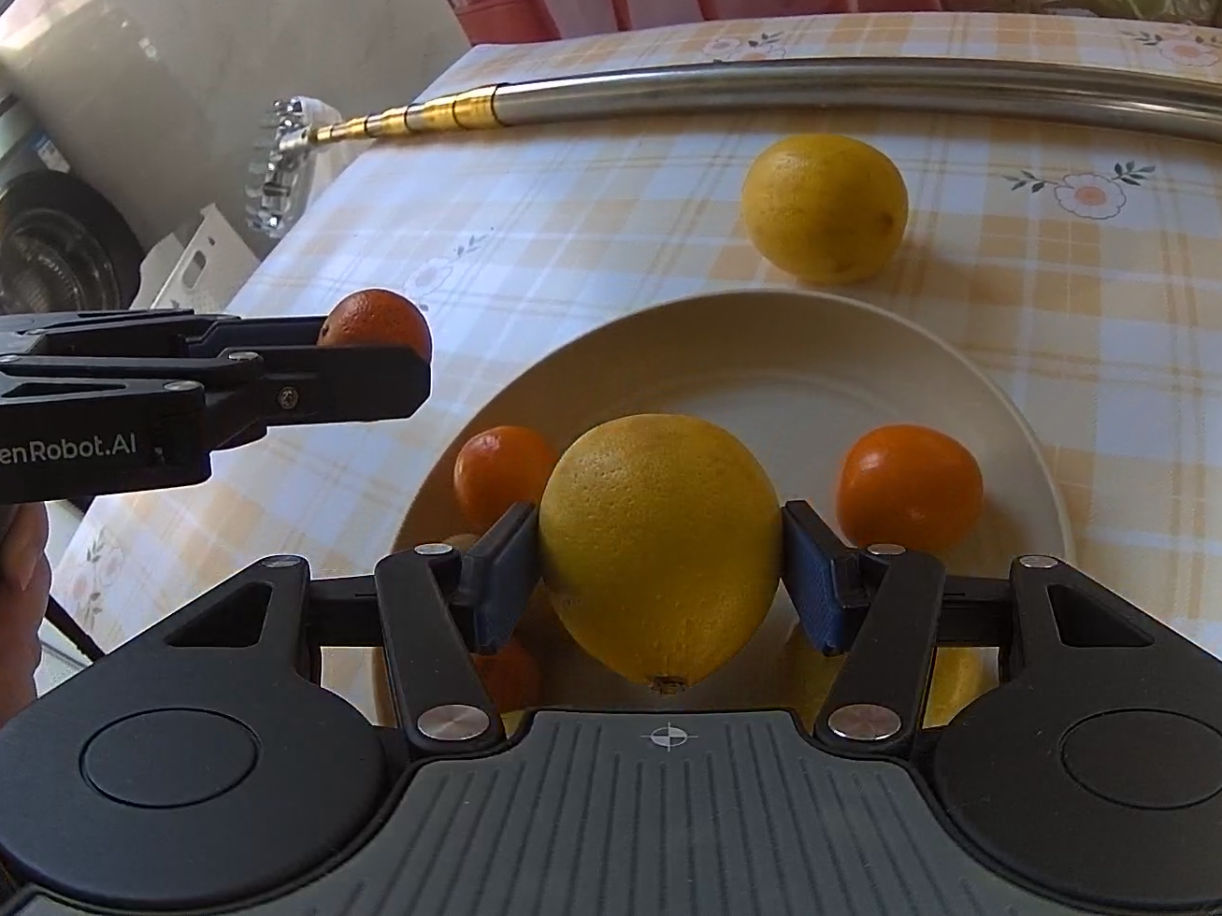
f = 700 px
Query: Depth-wise, which is further back, the plate located at (768,374) or the big yellow lemon located at (660,542)?
Result: plate
Query: What gripper opening do I need for the big yellow lemon located at (660,542) in inches? Number only.
Result: 1.7
Query: How far does the big yellow lemon located at (660,542) sit from the plate located at (768,374) in inches? Number only.
Result: 4.8
